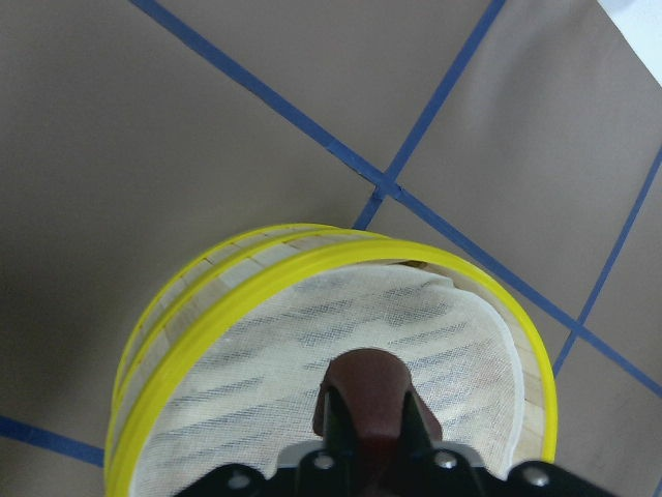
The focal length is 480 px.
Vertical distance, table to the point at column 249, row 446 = 3.5 inches.
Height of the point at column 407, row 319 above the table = 3.5 inches.
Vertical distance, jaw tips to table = 6.5 inches.
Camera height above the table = 11.8 inches.
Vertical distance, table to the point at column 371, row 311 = 3.5 inches.
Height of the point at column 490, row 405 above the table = 3.5 inches.
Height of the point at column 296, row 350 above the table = 3.5 inches.
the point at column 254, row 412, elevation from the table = 3.5 inches.
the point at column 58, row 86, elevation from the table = 0.0 inches.
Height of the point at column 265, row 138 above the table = 0.0 inches.
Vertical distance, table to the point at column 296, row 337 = 3.5 inches.
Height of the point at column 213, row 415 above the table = 3.5 inches.
